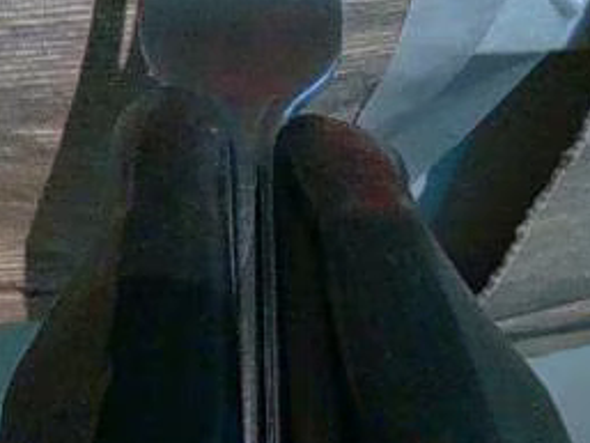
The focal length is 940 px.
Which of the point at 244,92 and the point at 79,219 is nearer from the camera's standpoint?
the point at 244,92

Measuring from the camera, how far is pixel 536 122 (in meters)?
0.217

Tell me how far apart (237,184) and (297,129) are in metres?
0.010

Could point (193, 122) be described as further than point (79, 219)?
No

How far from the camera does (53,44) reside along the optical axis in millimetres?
142

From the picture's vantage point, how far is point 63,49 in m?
0.143

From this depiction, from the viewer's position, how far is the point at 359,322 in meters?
0.068

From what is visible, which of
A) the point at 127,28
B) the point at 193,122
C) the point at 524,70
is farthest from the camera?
the point at 524,70

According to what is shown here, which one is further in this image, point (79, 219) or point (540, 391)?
point (79, 219)

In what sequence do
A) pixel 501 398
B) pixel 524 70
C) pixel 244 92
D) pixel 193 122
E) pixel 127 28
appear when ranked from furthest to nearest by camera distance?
pixel 524 70, pixel 127 28, pixel 244 92, pixel 193 122, pixel 501 398

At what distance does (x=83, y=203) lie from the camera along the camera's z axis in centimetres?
17.4

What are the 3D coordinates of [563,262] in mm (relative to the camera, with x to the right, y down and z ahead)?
(70, 10, 256)

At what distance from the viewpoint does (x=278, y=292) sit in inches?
3.14

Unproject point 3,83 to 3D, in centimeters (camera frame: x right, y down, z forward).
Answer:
(-4.7, -2.2, 14.4)

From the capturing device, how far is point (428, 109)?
0.204m

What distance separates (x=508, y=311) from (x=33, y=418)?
21.0 cm

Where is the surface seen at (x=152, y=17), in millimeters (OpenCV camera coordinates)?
(-19, -28, 122)

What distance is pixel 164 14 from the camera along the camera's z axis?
0.400 ft

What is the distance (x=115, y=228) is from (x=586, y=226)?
0.631 ft

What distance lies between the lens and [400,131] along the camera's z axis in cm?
20.7

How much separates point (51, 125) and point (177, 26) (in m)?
0.044

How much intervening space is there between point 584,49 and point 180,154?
14.0 cm
